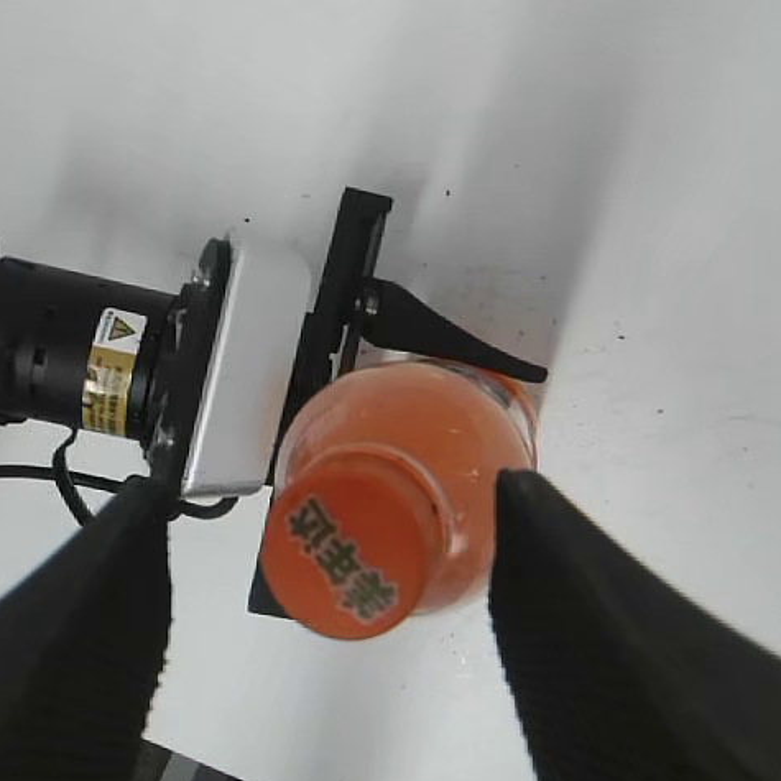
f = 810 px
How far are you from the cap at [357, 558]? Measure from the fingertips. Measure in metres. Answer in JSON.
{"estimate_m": 0.011}
